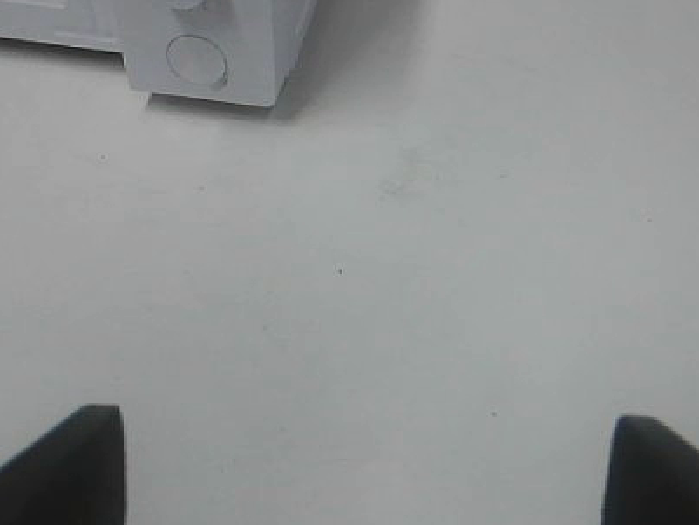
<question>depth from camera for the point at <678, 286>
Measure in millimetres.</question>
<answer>455</answer>
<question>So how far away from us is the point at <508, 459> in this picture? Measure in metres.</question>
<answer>0.386</answer>
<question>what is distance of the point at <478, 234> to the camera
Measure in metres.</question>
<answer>0.478</answer>
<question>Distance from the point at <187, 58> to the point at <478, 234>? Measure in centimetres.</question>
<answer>19.9</answer>
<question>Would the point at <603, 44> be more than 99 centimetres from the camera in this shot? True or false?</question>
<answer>false</answer>
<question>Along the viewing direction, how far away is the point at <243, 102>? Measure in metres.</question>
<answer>0.531</answer>
